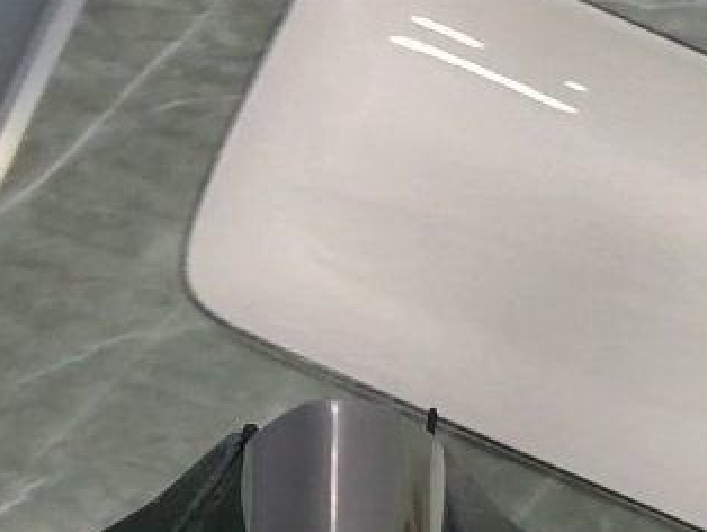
If you measured from the camera, would the spot at (x=379, y=41) or the spot at (x=206, y=470) be closer?
[1] the spot at (x=206, y=470)
[2] the spot at (x=379, y=41)
1
what is distance between the spot at (x=325, y=201) and the spot at (x=370, y=156)
[1] 0.9 inches
[2] 0.5 inches
[3] 0.3 inches
1
The spot at (x=206, y=470) and the spot at (x=588, y=109): distance?
[1] 30.6 inches
[2] 5.3 inches
[3] 9.5 inches
[4] 17.0 inches
3
Checking: how far is the spot at (x=325, y=201) from my camera right now?
[1] 12.4 inches
[2] 5.7 inches
1
